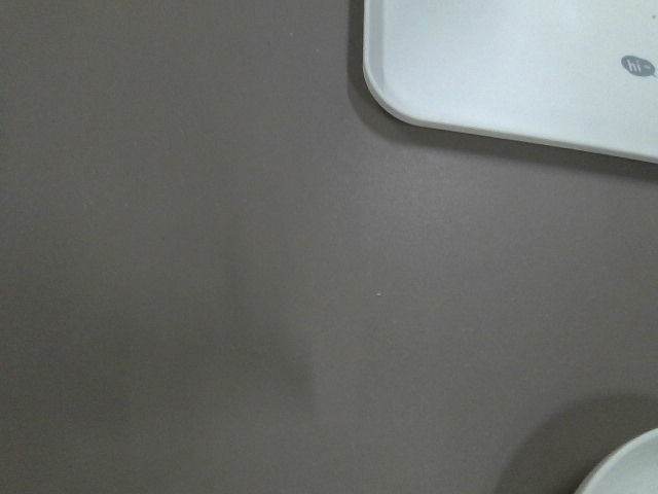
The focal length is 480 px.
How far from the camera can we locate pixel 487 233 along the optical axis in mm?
271

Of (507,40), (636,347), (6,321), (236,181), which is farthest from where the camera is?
(507,40)

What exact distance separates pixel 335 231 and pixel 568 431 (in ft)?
0.526

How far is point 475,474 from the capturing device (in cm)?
23.3

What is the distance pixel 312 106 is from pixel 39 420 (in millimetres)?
200

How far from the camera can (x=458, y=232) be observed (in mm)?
267

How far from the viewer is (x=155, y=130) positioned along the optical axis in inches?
9.58

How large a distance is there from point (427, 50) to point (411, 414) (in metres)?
0.211

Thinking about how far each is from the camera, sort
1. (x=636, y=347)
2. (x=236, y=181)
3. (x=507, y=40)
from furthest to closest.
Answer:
(x=507, y=40) → (x=636, y=347) → (x=236, y=181)

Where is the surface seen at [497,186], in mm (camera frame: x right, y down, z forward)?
(98, -37, 281)

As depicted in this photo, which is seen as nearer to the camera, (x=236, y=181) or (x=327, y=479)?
(x=327, y=479)

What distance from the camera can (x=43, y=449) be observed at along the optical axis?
0.196 meters

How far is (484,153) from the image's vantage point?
28.5 centimetres

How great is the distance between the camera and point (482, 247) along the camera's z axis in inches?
10.54

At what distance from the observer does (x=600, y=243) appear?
0.942 ft

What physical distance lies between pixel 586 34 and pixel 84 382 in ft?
1.215

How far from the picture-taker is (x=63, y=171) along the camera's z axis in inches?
8.96

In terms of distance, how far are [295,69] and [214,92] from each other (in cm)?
4.8

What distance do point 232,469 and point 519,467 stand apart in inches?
5.55

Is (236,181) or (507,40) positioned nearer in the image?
(236,181)

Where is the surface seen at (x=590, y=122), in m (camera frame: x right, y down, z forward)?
(0.168, -0.081, 0.306)

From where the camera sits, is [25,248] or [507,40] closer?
[25,248]

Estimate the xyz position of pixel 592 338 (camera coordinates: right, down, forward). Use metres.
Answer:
(0.148, 0.050, 0.268)
